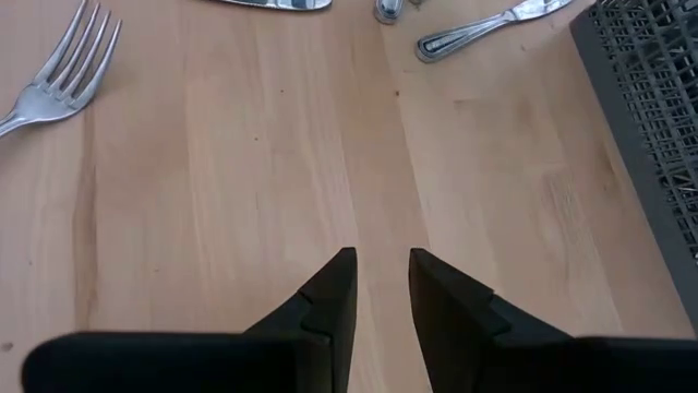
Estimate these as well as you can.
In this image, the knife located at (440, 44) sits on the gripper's right.
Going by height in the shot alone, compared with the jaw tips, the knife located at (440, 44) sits higher.
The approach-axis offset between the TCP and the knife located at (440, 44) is 21 cm.
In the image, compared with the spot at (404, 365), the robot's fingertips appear higher.
